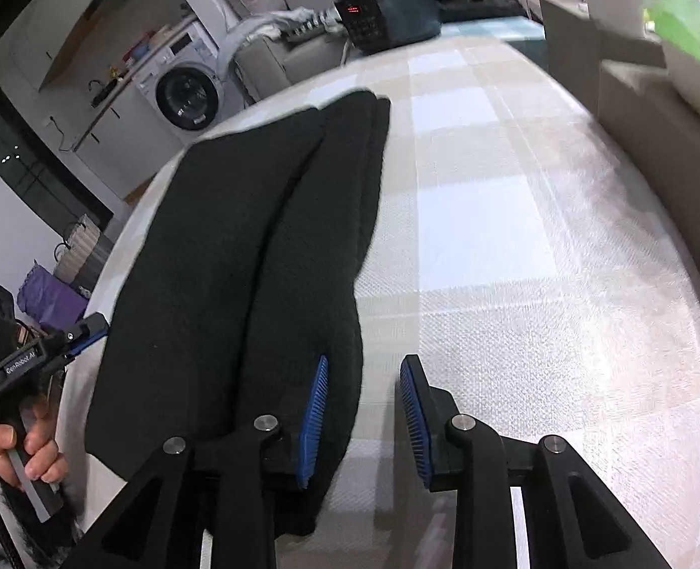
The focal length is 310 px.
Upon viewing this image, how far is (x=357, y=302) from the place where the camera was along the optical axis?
166 millimetres

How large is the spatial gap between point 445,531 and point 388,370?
7.9cm

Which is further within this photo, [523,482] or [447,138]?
[447,138]

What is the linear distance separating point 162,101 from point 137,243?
1.870 metres

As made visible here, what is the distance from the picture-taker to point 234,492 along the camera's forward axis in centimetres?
5.3

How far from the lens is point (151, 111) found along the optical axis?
1679 mm

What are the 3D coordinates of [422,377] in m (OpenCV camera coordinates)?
(0.026, 0.033, 0.104)

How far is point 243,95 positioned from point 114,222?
1.969m

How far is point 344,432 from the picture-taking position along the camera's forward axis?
4.92 inches

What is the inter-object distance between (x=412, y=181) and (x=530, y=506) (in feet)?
0.631

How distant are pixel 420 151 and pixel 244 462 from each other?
0.726ft

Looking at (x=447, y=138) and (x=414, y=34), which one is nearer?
(x=447, y=138)

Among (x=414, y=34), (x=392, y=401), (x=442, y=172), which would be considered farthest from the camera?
(x=414, y=34)

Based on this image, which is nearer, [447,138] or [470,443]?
[470,443]

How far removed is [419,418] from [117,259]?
0.483 metres

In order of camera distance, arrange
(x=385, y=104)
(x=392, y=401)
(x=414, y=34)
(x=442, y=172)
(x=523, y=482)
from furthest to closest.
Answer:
(x=414, y=34) > (x=385, y=104) > (x=442, y=172) > (x=392, y=401) > (x=523, y=482)

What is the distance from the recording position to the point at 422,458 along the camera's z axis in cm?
7.1

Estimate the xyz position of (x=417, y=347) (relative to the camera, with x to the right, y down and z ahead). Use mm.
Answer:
(31, 29, 138)

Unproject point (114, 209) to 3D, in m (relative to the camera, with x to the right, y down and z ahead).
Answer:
(-2.428, -0.779, 2.416)

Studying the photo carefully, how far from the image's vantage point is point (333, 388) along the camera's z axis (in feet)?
0.432

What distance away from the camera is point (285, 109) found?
0.372 m

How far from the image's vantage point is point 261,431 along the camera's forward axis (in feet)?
0.244

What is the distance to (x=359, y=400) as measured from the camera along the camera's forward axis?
0.442 feet
